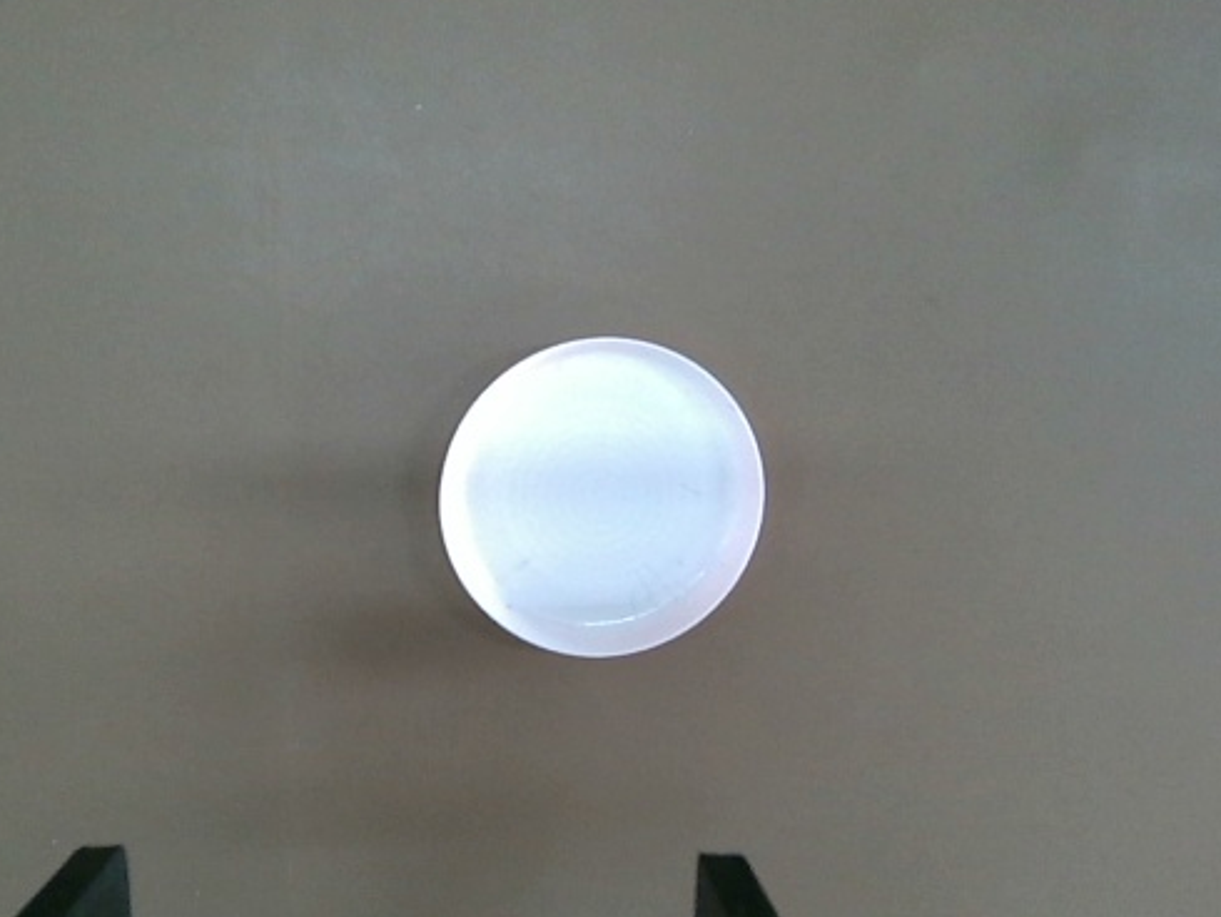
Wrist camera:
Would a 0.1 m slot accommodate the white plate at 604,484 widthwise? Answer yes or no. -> no
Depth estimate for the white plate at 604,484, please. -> around 55.4 cm
